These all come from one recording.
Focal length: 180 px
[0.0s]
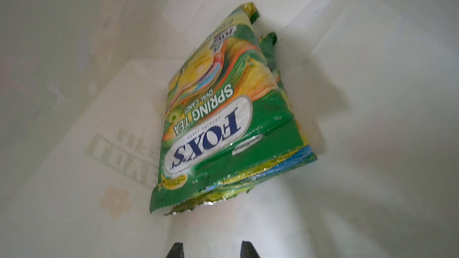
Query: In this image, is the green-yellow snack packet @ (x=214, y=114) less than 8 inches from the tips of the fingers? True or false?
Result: true
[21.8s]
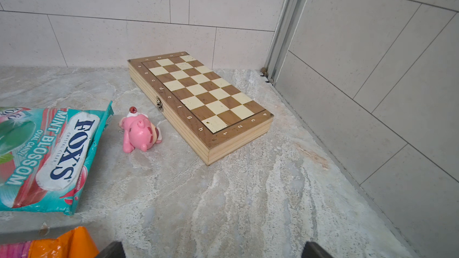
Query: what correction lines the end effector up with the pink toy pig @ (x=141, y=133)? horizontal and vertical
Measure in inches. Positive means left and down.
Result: [3.2, -0.2]
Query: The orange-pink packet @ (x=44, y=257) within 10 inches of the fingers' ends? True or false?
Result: true
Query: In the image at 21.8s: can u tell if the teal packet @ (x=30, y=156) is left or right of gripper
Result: left
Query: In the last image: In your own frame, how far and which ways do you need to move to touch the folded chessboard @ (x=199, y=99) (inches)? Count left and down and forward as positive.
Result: [0.6, -0.9, 8.6]
